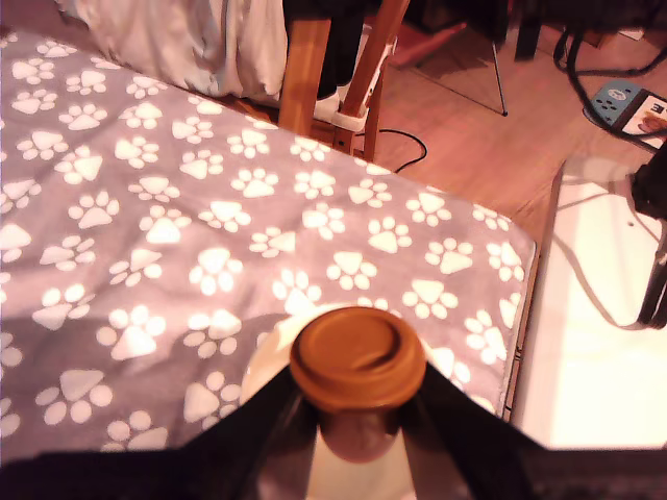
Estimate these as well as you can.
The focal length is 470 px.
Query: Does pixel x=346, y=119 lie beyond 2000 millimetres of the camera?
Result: no
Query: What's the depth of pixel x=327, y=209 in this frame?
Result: roughly 34.3 centimetres
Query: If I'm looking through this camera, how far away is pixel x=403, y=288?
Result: roughly 30.8 centimetres
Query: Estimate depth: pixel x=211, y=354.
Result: roughly 26.4 centimetres
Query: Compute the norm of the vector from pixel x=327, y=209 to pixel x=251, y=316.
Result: roughly 10.4 centimetres
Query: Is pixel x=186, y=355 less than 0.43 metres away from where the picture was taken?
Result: yes
